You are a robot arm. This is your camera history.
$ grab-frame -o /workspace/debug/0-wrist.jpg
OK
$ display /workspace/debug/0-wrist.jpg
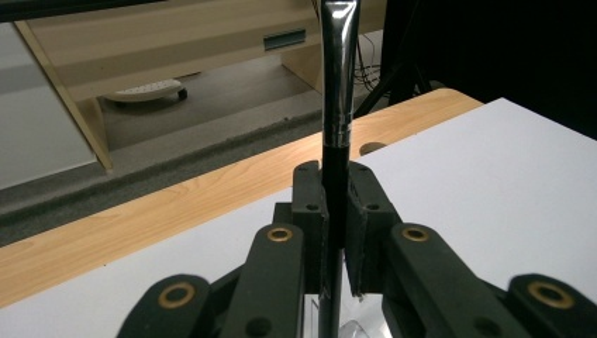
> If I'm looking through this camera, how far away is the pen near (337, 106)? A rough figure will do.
0.08 m.
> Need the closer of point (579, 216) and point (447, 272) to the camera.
Point (447, 272).
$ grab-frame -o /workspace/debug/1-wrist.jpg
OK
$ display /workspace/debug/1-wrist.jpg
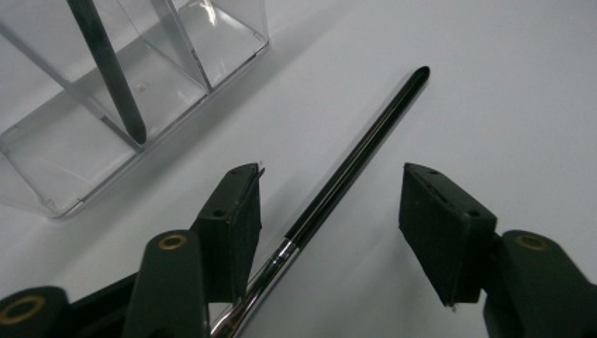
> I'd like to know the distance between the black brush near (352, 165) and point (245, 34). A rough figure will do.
0.09 m.
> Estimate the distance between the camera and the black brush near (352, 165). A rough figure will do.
0.12 m.
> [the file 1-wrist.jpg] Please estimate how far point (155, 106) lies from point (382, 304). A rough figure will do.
0.13 m.
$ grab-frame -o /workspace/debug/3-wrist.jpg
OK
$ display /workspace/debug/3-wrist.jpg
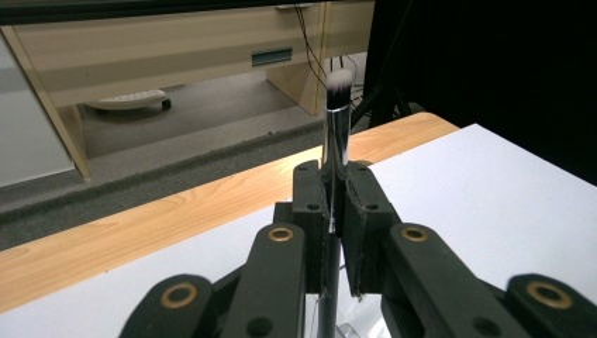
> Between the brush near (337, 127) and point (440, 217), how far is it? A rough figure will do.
0.33 m.
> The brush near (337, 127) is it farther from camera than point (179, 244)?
No.
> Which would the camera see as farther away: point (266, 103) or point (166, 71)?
Point (266, 103).
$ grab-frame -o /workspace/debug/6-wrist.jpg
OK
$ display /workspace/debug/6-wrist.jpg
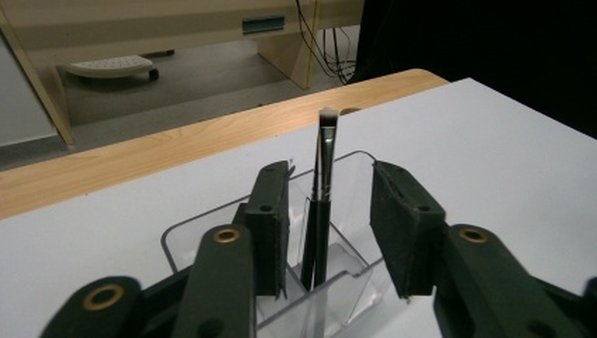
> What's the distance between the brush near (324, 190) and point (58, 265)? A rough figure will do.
0.21 m.
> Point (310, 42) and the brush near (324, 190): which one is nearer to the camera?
The brush near (324, 190).
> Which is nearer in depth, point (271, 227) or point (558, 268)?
Point (271, 227).
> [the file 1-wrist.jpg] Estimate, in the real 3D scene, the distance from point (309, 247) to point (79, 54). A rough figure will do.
0.15 m.
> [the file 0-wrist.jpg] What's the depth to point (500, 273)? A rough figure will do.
0.27 m.
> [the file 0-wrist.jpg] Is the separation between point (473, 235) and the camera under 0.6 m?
Yes.
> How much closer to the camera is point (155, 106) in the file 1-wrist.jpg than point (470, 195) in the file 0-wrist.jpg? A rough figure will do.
0.20 m.
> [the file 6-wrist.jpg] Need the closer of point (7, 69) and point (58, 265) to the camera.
Point (58, 265).
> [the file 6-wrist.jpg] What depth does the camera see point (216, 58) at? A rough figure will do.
1.96 m.
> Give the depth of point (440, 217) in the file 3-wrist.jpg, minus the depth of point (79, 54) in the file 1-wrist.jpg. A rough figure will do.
0.21 m.
